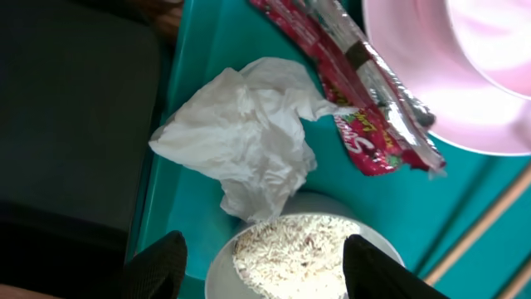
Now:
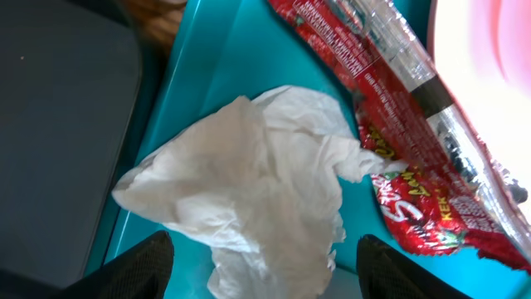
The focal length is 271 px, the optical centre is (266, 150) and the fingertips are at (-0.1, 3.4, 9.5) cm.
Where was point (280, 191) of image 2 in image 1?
[261, 132]
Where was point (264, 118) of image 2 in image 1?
[247, 82]
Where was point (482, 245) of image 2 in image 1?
[410, 160]
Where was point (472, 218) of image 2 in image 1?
[402, 141]
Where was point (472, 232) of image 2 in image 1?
[404, 153]
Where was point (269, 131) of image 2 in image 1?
[250, 91]
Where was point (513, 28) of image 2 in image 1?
out of view
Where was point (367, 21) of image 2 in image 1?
[311, 4]
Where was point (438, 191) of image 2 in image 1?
[381, 125]
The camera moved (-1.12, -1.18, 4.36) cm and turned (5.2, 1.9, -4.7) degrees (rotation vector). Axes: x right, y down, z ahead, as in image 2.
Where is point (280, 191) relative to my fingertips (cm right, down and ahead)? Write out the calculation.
In image 1: (261, 132)
Lens distortion: small
Corrected for the turn = (261, 132) rotated by (-5.2, -1.9, 4.7) degrees = (253, 156)
Disparity in y = 156 - 191 = -35 px
Pixels from centre = 156 - 150 = 6 px
Depth = (focal length · move down - pixels from centre · move ahead) / disparity = (271 · (-1.18) - 6 · 4.36) / (-35) = (-319.78 - 26.16) / (-35) = -345.94 / (-35) = 9.9 cm
Right of the camera = (x - centre x) · depth / focal length = (280 - 266) · 9.9 / 271 = 0.5 cm
Down from the camera = (y - centre y) · depth / focal length = (191 - 150) · 9.9 / 271 = 1.5 cm
Offset = (right, down, depth) - fingertips = (0.5, 1.5, 9.9) - (-0.1, 3.4, 9.5) = (0.6, -1.9, 0.4) cm
Between the fingers? maybe
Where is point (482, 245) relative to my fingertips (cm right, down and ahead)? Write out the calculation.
In image 1: (410, 160)
Lens distortion: small
Corrected for the turn = (410, 160) rotated by (-5.2, -1.9, 4.7) degrees = (398, 196)
Disparity in x = 398 - 482 = -84 px
Pixels from centre = 398 - 266 = 132 px
Depth = (focal length · move right - pixels from centre · move ahead) / disparity = (271 · (-1.12) - 132 · 4.36) / (-84) = (-303.52 - 575.52) / (-84) = -879.04 / (-84) = 10.5 cm
Right of the camera = (x - centre x) · depth / focal length = (482 - 266) · 10.5 / 271 = 8.4 cm
Down from the camera = (y - centre y) · depth / focal length = (245 - 150) · 10.5 / 271 = 3.7 cm
Offset = (right, down, depth) - fingertips = (8.4, 3.7, 10.5) - (-0.1, 3.4, 9.5) = (8.5, 0.3, 1.0) cm
Between the fingers? no
